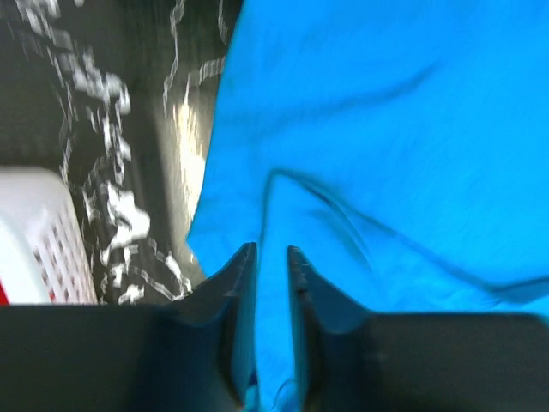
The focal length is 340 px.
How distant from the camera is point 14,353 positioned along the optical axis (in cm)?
3.1

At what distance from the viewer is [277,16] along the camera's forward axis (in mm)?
173

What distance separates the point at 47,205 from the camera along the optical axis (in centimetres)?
16.6

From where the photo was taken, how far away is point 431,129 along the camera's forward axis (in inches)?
8.01

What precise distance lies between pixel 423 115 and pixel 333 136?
5.6 cm

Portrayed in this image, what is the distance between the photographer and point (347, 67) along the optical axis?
18.5 centimetres

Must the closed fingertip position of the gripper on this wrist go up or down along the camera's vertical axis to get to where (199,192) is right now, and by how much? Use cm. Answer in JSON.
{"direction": "up", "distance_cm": 3.0}

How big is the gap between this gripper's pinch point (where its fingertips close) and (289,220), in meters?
0.08

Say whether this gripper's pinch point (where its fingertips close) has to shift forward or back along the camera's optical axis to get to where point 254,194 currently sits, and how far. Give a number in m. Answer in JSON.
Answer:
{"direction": "forward", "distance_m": 0.066}

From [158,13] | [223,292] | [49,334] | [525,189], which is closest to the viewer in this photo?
[49,334]

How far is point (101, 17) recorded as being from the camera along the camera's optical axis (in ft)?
0.57

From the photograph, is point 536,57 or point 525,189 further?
point 525,189

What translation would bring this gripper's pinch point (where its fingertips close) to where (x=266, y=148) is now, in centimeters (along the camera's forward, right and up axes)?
(5.1, -0.4, 5.6)

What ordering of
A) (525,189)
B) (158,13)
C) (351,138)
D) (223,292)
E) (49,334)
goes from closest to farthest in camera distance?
(49,334) < (223,292) < (158,13) < (351,138) < (525,189)

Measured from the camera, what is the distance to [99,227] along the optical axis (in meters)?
0.22

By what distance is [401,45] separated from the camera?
0.18 m

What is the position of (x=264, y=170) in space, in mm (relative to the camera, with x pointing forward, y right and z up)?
(207, -7, 24)

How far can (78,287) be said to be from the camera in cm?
18.8

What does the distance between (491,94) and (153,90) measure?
198 mm

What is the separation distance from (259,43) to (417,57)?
0.09 m

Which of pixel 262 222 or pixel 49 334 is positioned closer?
pixel 49 334

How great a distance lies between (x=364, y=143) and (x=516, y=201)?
118 millimetres

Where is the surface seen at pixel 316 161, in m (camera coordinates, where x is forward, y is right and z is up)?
(0.207, 0.025, 0.029)

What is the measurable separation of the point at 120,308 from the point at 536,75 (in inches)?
9.75

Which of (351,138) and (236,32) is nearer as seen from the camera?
(236,32)

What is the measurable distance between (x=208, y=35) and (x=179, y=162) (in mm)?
74

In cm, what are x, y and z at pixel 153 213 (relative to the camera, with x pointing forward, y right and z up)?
(22.0, -8.1, -0.3)
